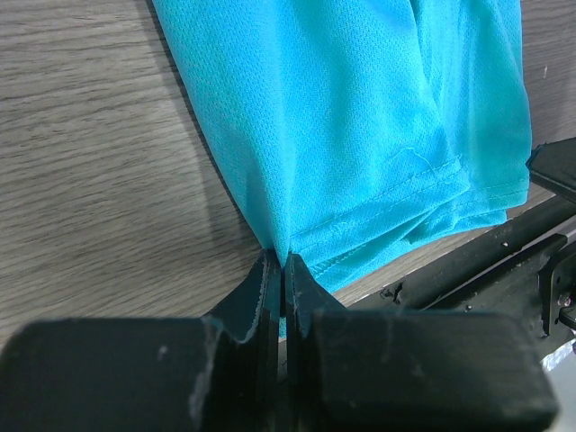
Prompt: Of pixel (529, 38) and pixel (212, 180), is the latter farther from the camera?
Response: No.

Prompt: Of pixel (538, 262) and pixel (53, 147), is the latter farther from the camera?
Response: No.

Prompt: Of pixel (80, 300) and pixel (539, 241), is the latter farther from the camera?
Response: Yes.

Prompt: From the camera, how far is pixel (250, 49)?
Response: 12.4 cm.

